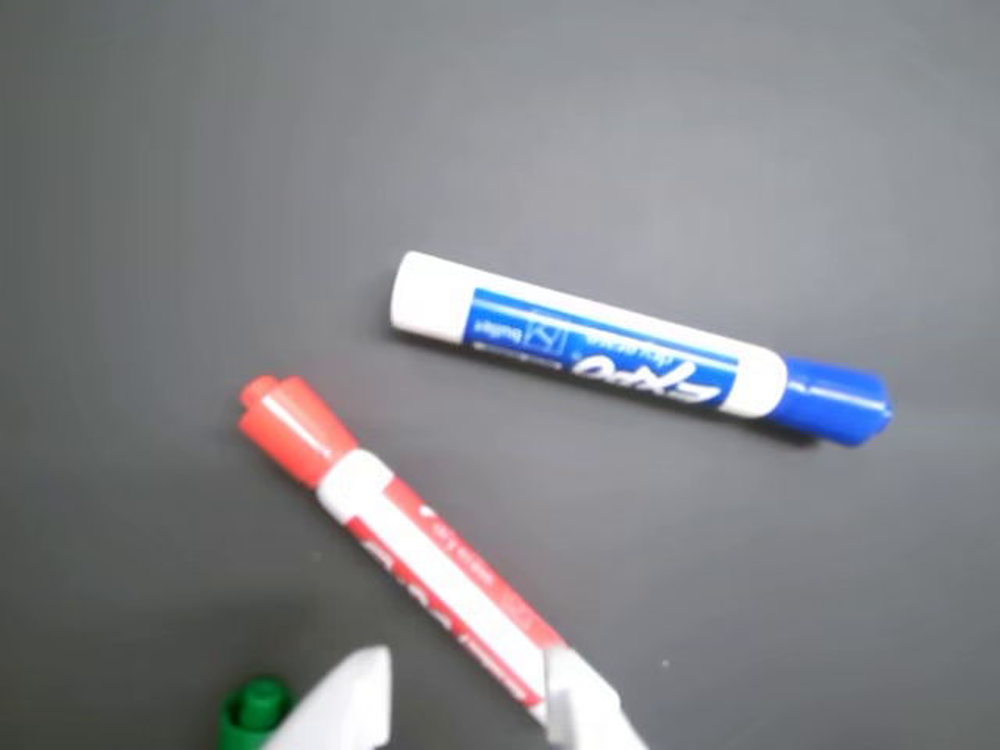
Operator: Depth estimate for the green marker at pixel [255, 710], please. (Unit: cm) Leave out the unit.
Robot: 13.7
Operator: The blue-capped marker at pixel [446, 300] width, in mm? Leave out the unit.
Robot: 17
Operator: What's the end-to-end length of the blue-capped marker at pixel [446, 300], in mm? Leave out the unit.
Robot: 118
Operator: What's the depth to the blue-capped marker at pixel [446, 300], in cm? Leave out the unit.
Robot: 12.5
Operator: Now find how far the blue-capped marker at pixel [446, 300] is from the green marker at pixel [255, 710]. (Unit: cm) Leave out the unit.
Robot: 11.4
